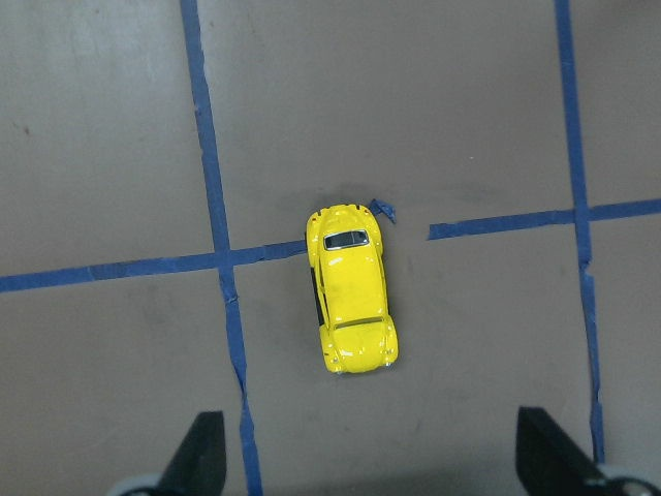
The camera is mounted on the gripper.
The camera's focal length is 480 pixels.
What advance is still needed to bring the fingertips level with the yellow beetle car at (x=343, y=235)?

13.1cm

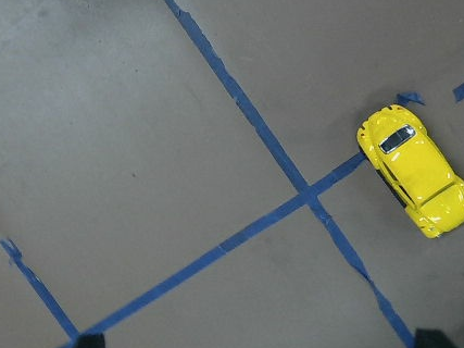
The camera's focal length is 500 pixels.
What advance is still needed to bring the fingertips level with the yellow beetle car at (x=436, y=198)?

21.1cm

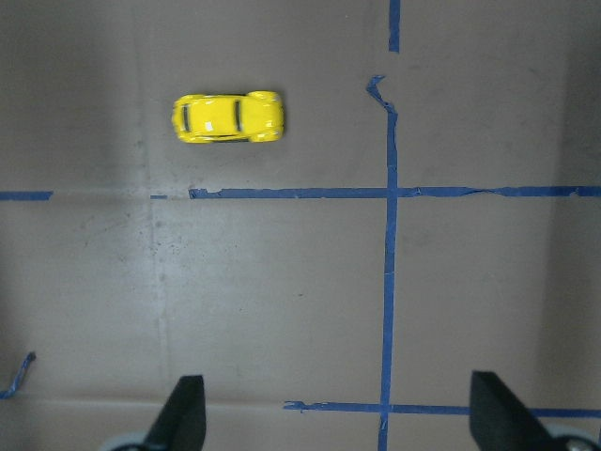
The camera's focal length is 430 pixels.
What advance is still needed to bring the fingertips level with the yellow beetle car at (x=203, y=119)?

27.7cm

